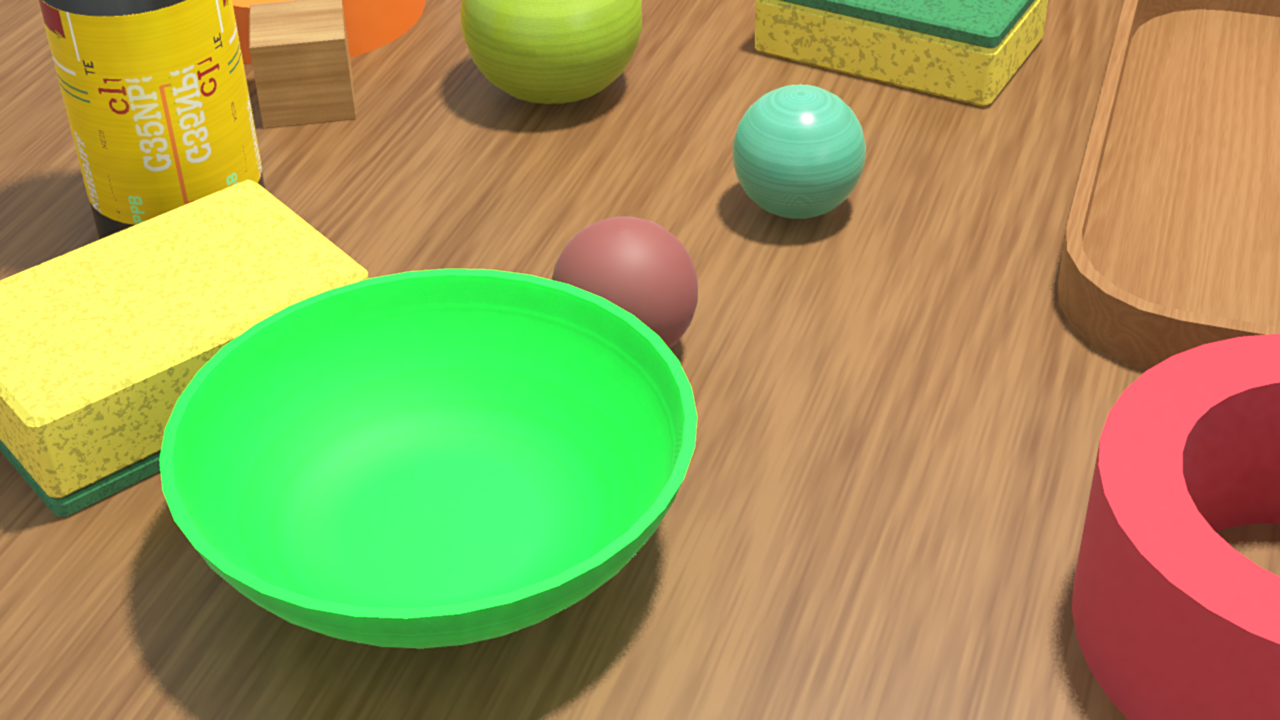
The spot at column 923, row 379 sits 513 mm from the camera.
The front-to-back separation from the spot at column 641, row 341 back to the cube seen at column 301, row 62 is 150 mm.
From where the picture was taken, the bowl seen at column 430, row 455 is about 485 mm away.
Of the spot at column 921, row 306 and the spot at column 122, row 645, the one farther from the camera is the spot at column 921, row 306.
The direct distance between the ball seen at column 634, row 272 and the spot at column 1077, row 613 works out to 151 mm.
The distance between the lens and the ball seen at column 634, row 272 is 493 mm.
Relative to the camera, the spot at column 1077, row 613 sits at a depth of 433 mm.
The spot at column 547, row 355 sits 490 mm from the camera.
